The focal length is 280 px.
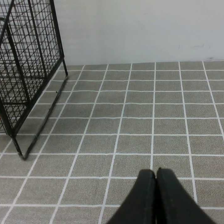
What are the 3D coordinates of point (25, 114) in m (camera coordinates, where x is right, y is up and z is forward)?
(-0.111, -0.003, 0.386)

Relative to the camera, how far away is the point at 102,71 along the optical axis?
0.559 metres

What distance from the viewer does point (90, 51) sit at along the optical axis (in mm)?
580

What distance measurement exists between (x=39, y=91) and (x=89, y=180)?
16.7 cm

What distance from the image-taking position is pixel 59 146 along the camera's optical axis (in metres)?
0.383

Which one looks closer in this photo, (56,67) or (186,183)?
(186,183)

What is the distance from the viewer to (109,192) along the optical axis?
30.9cm

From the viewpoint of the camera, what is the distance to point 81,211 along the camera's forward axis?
29.2 centimetres

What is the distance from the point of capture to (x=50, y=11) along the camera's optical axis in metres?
0.501

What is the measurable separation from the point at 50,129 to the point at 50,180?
10.2cm

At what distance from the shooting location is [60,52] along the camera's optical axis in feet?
1.719

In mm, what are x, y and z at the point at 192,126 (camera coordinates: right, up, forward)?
(114, -21, 391)

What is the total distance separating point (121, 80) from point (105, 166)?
219 mm

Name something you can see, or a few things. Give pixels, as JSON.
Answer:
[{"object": "rack", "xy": [25, 61]}]

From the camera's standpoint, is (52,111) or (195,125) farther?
(52,111)

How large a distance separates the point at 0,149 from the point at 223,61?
0.430 m

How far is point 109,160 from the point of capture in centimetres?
35.2

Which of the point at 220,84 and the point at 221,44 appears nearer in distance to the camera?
the point at 220,84
